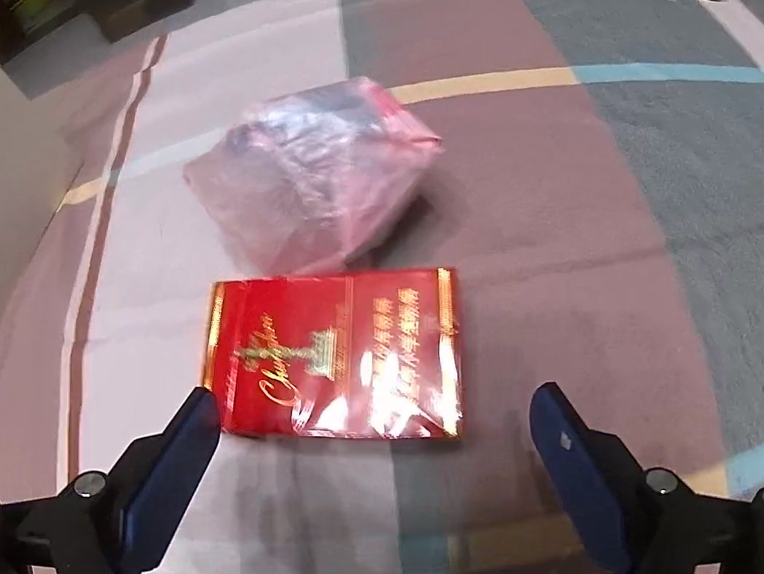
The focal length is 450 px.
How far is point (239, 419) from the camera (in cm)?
13.6
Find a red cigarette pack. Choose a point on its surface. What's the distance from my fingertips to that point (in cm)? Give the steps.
Where the fingertips would meet: at (383, 395), depth ≈ 12.9 cm
Red cigarette pack: at (357, 355), depth ≈ 13.9 cm
Forward = object depth − fingertip depth = 13.9 − 12.9 = 1.0 cm
Right of the fingertips ≈ -0.8 cm
Down from the fingertips ≈ -1.0 cm
Distance = √(forward² + right² + down²) = √(1.0² + (-0.8)² + (-1.0)²) = 1.6 cm
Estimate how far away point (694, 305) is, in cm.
14.6
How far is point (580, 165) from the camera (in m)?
0.184
